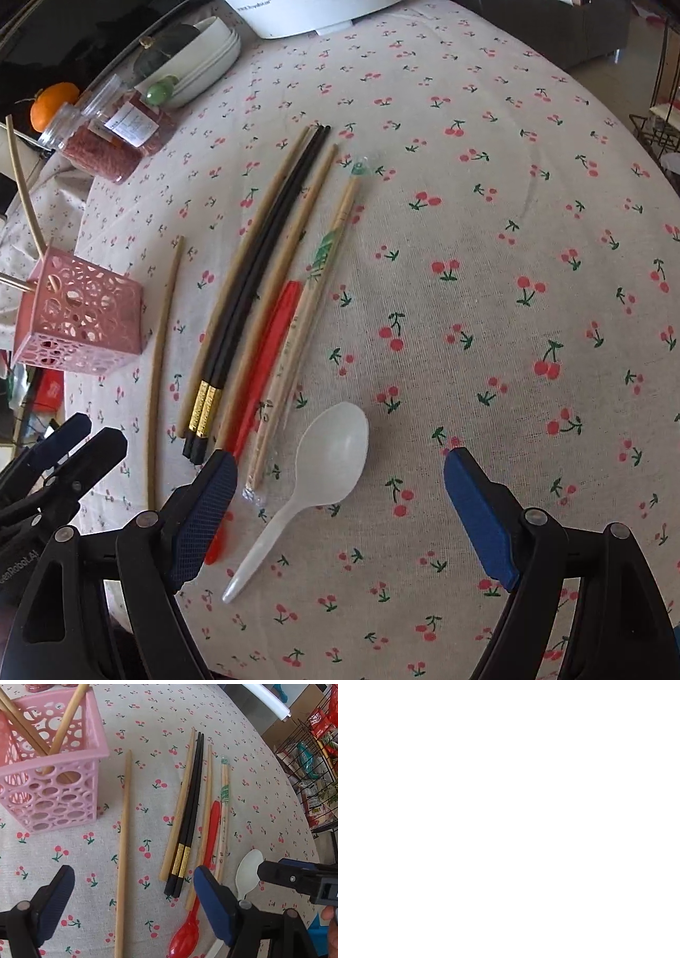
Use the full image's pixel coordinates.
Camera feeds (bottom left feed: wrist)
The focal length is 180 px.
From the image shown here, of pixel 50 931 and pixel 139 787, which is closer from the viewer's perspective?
pixel 50 931

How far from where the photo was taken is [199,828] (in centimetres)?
20.8

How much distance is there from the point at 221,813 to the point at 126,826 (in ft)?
0.394

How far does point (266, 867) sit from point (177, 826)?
9.9 centimetres

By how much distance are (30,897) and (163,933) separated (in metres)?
0.127

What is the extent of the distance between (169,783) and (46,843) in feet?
0.489

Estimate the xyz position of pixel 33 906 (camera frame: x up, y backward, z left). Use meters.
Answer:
(-0.039, -0.059, 0.058)

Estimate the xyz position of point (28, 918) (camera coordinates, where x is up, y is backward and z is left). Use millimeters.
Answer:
(-43, -53, 57)

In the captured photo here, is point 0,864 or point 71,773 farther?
point 0,864

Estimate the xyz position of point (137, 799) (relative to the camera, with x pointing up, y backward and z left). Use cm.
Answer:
(2.3, -19.2, 3.3)

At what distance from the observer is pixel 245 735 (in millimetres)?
345

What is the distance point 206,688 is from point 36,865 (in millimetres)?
514

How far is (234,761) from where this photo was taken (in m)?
0.286

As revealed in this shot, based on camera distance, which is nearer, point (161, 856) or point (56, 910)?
point (56, 910)

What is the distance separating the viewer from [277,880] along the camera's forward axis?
0.137 meters

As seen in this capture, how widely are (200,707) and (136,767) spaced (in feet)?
0.751

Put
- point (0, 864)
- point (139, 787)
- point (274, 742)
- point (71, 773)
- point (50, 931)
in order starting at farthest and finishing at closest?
1. point (274, 742)
2. point (139, 787)
3. point (0, 864)
4. point (71, 773)
5. point (50, 931)

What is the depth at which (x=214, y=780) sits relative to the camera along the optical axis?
24.8 centimetres

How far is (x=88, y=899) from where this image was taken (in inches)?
5.42

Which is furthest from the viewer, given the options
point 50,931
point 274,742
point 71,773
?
point 274,742

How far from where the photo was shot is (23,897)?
0.113 meters

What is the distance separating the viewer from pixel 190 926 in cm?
15.5

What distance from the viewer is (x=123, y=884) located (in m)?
0.150
